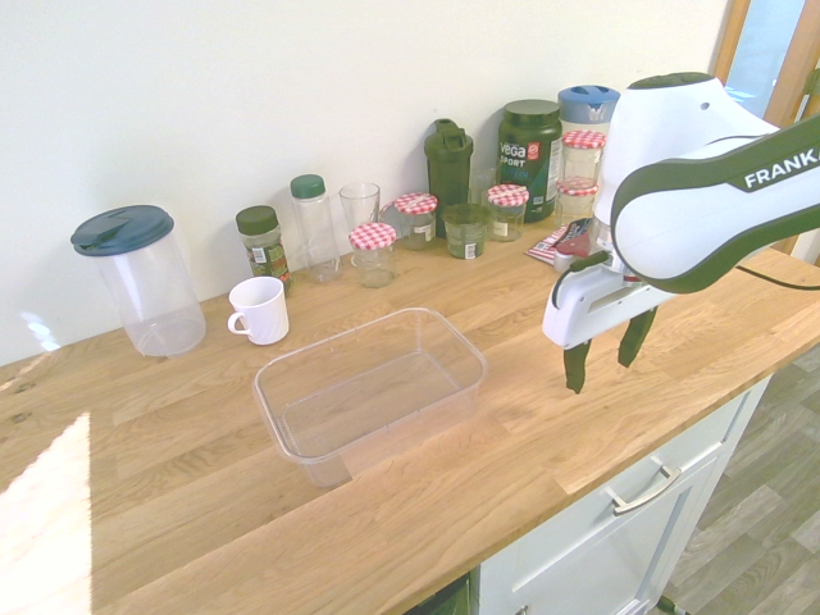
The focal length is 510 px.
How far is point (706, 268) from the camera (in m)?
0.34
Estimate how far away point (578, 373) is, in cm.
58.6
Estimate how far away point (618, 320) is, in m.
0.55
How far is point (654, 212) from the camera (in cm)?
35.3
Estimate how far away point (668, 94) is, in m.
0.41
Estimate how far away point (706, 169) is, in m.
0.33
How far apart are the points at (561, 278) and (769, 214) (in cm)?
20.1
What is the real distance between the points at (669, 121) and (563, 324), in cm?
20.4
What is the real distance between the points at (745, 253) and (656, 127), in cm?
14.9
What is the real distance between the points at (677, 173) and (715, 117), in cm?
10.6
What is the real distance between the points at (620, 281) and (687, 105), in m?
0.17
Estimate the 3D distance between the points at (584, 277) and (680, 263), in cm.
15.3
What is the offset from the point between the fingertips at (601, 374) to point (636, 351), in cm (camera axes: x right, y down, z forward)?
4.0, -3.0, -0.8
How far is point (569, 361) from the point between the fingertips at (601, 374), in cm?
7.0
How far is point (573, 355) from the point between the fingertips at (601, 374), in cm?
8.2
